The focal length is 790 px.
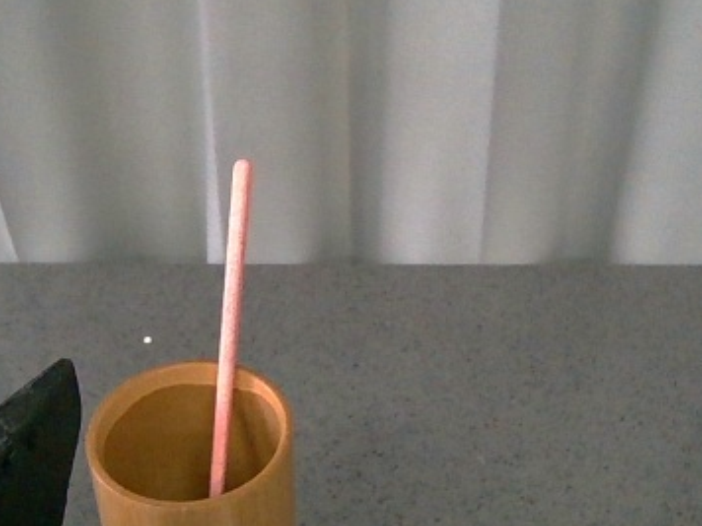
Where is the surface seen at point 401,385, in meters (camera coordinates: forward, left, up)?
(0.523, -0.032, -0.079)

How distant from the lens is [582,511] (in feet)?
1.45

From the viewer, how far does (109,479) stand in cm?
28.7

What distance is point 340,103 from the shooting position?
587 millimetres

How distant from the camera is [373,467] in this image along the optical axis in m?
0.47

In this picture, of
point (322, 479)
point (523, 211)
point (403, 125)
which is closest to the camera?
point (322, 479)

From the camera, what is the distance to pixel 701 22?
0.54 metres

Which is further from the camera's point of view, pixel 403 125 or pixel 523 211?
pixel 523 211

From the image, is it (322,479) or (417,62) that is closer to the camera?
(322,479)

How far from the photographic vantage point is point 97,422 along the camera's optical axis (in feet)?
1.02

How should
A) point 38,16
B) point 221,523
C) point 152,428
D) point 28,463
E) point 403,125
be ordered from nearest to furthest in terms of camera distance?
point 28,463, point 221,523, point 152,428, point 38,16, point 403,125

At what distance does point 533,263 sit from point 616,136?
120 mm

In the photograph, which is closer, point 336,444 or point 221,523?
point 221,523

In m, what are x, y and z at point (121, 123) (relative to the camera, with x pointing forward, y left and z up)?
(0.603, 0.180, 0.110)

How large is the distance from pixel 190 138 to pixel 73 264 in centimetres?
14.2

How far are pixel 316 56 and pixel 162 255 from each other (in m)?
0.24

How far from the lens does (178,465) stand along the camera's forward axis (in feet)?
1.17

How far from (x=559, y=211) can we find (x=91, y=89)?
14.83 inches

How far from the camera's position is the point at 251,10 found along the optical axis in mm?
518

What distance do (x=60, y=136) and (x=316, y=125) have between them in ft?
0.64

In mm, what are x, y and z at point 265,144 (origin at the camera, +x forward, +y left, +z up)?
(581, 64, 89)

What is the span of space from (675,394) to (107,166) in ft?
1.47

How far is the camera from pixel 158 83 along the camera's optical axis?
0.59m
